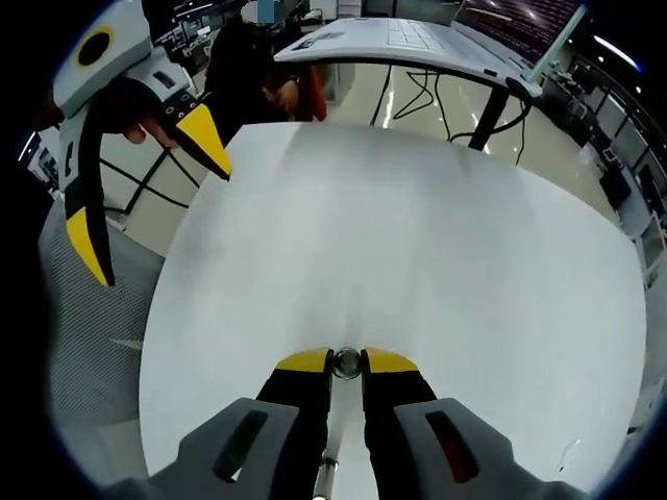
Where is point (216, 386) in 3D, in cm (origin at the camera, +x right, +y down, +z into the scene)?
(-11.2, 11.8, 14.7)

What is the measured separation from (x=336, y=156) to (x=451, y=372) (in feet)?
0.854

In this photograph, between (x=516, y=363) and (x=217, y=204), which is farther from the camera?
(x=217, y=204)

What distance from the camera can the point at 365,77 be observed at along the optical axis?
6.186ft

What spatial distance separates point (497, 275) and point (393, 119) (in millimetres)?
1721

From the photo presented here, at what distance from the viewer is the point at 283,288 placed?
0.609 feet

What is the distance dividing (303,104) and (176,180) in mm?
1044

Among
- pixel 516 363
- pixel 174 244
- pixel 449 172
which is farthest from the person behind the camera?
pixel 449 172

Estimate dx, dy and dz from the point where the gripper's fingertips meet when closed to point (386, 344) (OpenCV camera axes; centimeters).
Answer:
(3.1, 1.0, 4.0)

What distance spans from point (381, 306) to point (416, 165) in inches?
6.95

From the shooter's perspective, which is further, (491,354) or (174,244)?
(174,244)

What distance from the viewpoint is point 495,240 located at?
0.661 feet

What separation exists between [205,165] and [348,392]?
185mm

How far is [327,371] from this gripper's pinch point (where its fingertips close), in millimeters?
40

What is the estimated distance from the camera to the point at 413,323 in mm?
171

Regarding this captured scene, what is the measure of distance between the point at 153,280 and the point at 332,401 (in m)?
0.239

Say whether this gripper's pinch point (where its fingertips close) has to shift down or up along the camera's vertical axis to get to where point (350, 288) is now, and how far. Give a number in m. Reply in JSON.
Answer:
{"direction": "up", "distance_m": 0.034}

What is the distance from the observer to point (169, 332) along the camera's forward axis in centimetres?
16.5

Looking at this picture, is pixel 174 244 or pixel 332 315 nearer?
pixel 332 315

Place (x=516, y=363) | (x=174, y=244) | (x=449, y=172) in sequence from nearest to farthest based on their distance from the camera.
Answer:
1. (x=516, y=363)
2. (x=174, y=244)
3. (x=449, y=172)

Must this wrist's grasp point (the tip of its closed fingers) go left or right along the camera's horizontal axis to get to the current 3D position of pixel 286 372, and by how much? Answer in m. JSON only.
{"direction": "left", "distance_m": 0.027}

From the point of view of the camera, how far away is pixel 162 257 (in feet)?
0.670

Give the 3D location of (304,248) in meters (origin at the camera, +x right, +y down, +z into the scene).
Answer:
(-0.034, -0.006, 0.200)

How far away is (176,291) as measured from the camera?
0.184 meters

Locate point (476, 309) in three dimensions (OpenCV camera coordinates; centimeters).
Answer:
(12.5, 5.1, 17.3)

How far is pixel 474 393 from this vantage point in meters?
0.141

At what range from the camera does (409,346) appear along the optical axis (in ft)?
0.536
